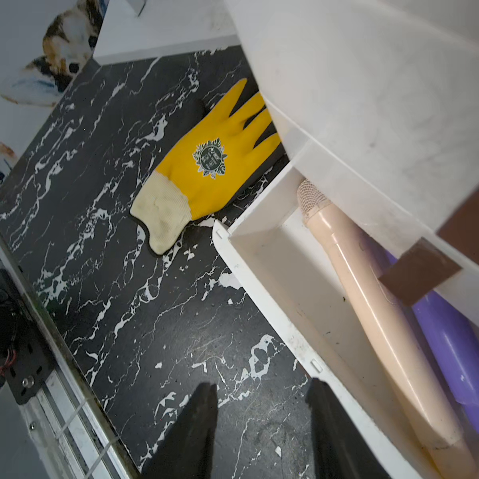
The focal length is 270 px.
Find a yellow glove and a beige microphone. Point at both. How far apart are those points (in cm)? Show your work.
Yellow glove: pixel (212, 162), depth ~ 31.1 cm
Beige microphone: pixel (358, 256), depth ~ 21.5 cm
Gap across the image ~ 16.7 cm
Depth gap = 31.1 - 21.5 = 9.6 cm
Total distance = sqrt(gap across the image**2 + depth gap**2) = sqrt(16.7**2 + 9.6**2) = 19.3 cm
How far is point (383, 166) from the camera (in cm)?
10.1
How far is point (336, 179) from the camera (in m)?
0.155
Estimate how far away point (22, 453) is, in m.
0.347
